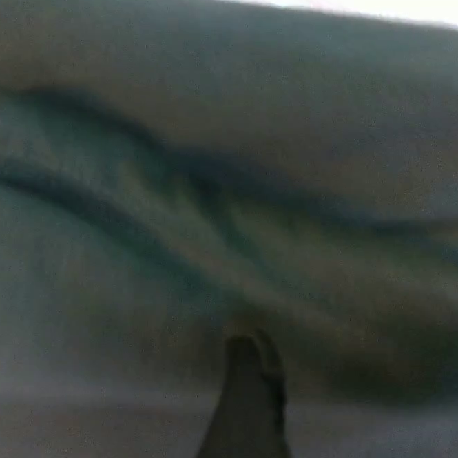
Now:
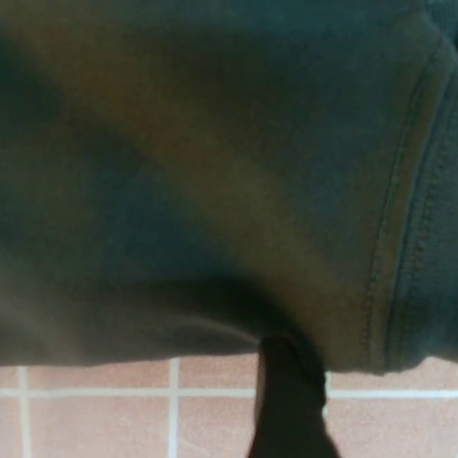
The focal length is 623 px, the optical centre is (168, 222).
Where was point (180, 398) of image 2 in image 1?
out of view
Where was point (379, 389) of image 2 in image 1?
out of view
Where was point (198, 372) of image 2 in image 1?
out of view
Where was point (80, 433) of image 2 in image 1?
out of view
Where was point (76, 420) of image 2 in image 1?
out of view
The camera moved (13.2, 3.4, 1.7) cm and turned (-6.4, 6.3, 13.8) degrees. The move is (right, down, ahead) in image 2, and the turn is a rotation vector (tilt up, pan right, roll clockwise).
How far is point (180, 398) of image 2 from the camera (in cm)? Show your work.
Match in image 1: out of view, so can't triangulate
Depth ≈ 19.3 cm
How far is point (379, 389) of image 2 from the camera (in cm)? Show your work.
Match in image 1: out of view, so can't triangulate
Depth ≈ 19.1 cm
